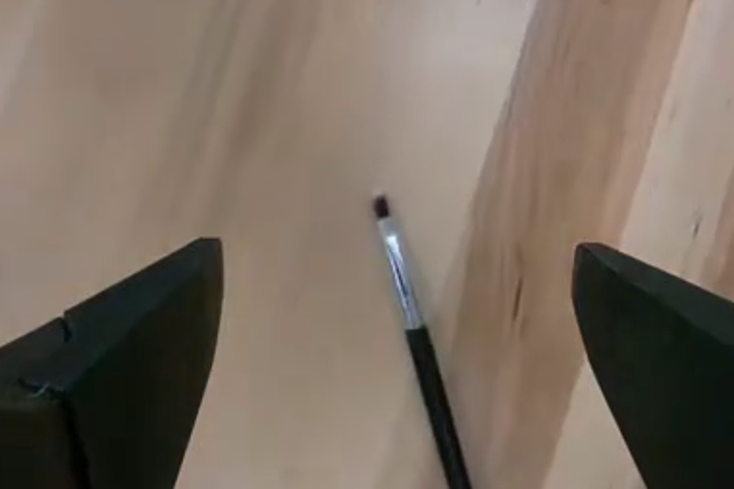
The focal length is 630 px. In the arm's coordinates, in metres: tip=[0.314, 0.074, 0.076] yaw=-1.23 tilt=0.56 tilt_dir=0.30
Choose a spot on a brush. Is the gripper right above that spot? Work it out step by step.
Brush: at (417, 351)
Going straight down, the gripper lands at: (376, 291)
Error right in the picture: about 0.011 m
Error up in the picture: about -0.017 m
Picture right, in the arm's axes = (cos(yaw), sin(yaw)) = (cos(-1.23), sin(-1.23)) = (0.334, -0.942)
Picture up, in the arm's axes = (-sin(yaw), cos(yaw)) = (0.942, 0.334)
Move = error right * picture right + error up * picture up = 0.011 * (0.334, -0.942) + (-0.017) * (0.942, 0.334) = (-0.012, -0.016) m
Target = tip + move = (0.314, 0.074) + (-0.012, -0.016) = (0.302, 0.058) m
Distance to move = sqrt((-0.012)^2 + (-0.016)^2) = 0.02000 m
Lined up (within 0.02 m)? 0.02000 >= 0.02, so no
